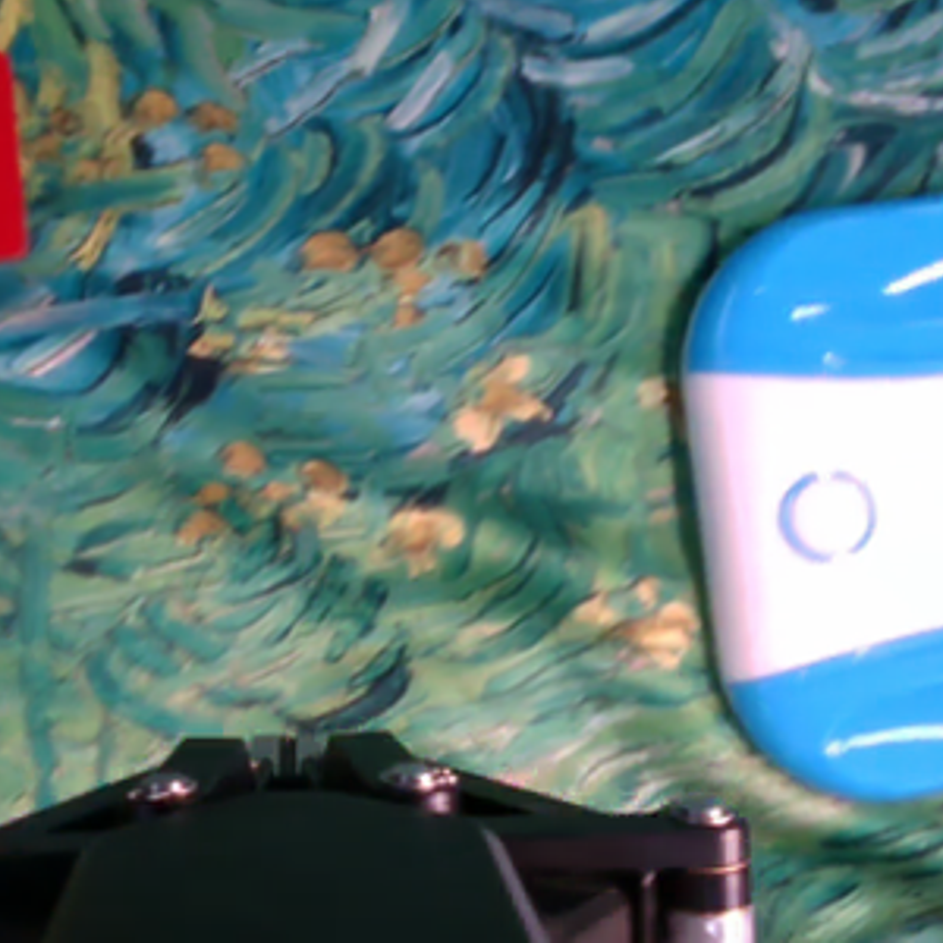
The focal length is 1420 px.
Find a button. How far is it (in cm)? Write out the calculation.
Pixel: (828, 504)
Opposite edges: (781, 517), (872, 517)
Apparent span = 872 - 781 = 91 px
Physical span ~ 2.6 cm
Depth = focal length * physical span / apparent span = 1420 * 2.6 / 91 = 40.6 cm
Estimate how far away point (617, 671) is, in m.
0.43
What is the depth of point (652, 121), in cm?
44.0
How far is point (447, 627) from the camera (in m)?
0.43
